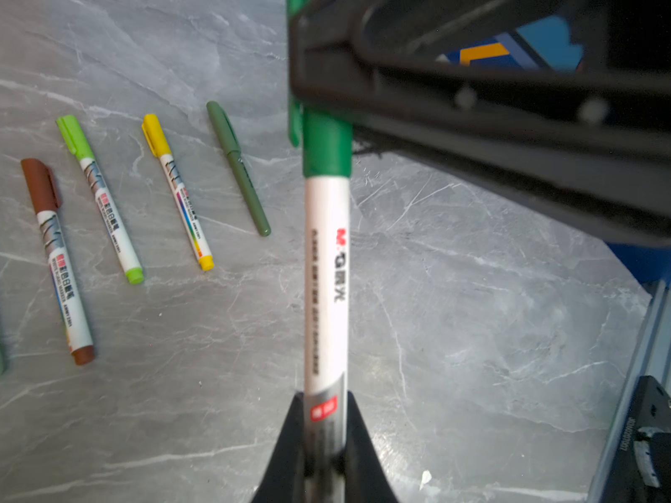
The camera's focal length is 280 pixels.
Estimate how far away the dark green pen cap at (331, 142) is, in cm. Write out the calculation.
Physical span ~ 1.0 cm
Edges: (302, 142), (352, 142)
Span in the image = 352 - 302 = 50 px
Distance from the camera = focal length * physical span / span in the image = 280 * 1.0 / 50 = 5.6 cm
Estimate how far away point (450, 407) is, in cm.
24.1
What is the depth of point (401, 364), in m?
0.24
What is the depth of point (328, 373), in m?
0.06
